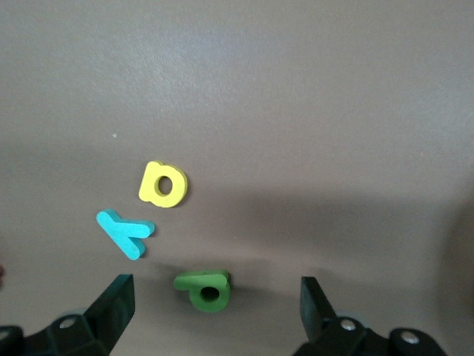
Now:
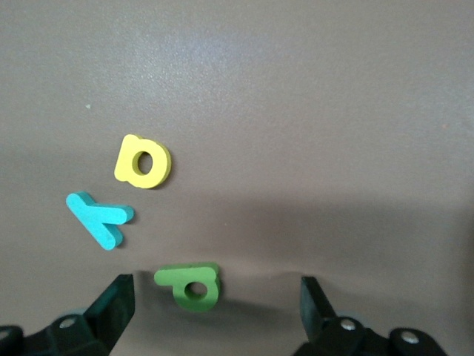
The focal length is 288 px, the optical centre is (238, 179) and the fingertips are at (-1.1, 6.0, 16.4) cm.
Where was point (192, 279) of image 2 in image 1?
[206, 285]
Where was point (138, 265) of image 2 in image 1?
[158, 272]
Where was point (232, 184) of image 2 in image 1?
[241, 201]
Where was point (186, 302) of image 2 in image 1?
[201, 304]
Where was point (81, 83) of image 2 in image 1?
[108, 115]
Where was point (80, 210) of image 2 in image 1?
[108, 225]
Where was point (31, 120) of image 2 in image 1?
[64, 146]
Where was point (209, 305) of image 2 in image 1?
[221, 306]
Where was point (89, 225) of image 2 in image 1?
[117, 239]
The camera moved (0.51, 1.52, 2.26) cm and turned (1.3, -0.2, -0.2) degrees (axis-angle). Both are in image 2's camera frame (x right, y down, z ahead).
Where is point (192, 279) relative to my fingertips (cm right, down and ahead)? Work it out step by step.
Same point in image 1: (206, 285)
Lens distortion: small
Without the rotation = (206, 285) rotated by (-1.3, 0.2, 0.2) degrees = (206, 292)
Parallax in x = 206 - 192 = 14 px
Pixels from centre = 206 - 238 = -32 px
Depth = (focal length * move right - pixels from centre * move ahead) / parallax = (288 * 0.51 - (-32) * 2.26) / 14 = (146.88 - (-72.32)) / 14 = 219.2 / 14 = 15.7 cm
Right of the camera = (x - centre x) * depth / focal length = (192 - 238) * 15.7 / 288 = -2.5 cm
Down from the camera = (y - centre y) * depth / focal length = (279 - 179) * 15.7 / 288 = 5.5 cm
From the fingertips = (right, down, depth) - fingertips = (-2.5, 5.5, 15.7) - (-1.1, 6.0, 16.4) = (-1.4, -0.5, -0.7) cm
Between the fingers? yes
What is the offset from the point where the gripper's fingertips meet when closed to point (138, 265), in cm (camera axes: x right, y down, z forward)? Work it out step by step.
Same point in image 1: (158, 272)
Lens distortion: small
Without the rotation = (158, 272) rotated by (-1.3, 0.2, 0.2) degrees = (158, 279)
Parallax in x = 158 - 138 = 20 px
Pixels from centre = 158 - 238 = -80 px
Depth = (focal length * move right - pixels from centre * move ahead) / parallax = (288 * 0.51 - (-80) * 2.26) / 20 = (146.88 - (-180.8)) / 20 = 327.68 / 20 = 16.4 cm
Right of the camera = (x - centre x) * depth / focal length = (138 - 238) * 16.4 / 288 = -5.7 cm
Down from the camera = (y - centre y) * depth / focal length = (265 - 179) * 16.4 / 288 = 4.9 cm
From the fingertips = (right, down, depth) - fingertips = (-5.7, 4.9, 16.4) - (-1.1, 6.0, 16.4) = (-4.6, -1.1, 0.0) cm
Between the fingers? maybe
